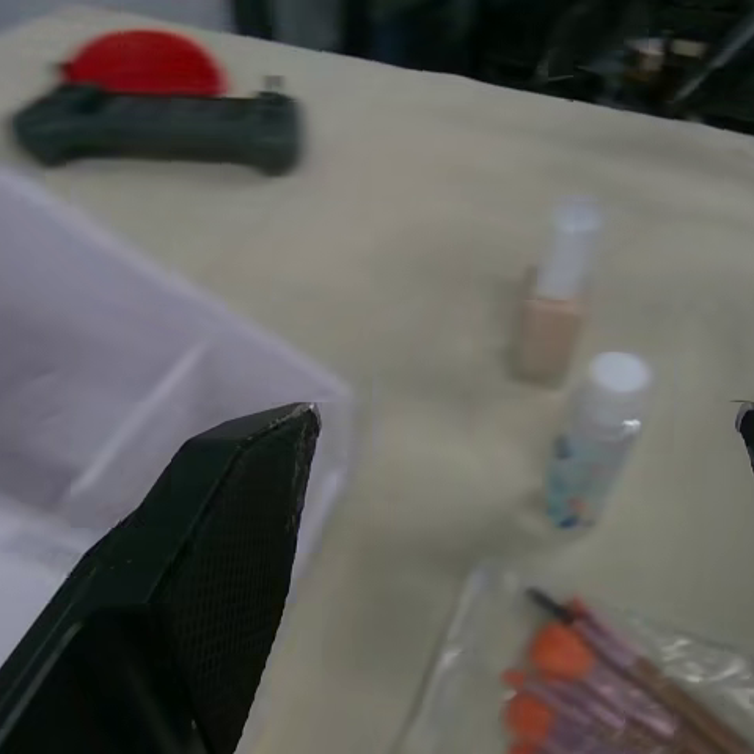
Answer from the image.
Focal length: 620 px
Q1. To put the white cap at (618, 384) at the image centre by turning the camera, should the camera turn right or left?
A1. right

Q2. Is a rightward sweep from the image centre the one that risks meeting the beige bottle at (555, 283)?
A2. yes

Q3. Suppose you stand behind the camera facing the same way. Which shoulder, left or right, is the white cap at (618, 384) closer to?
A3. right

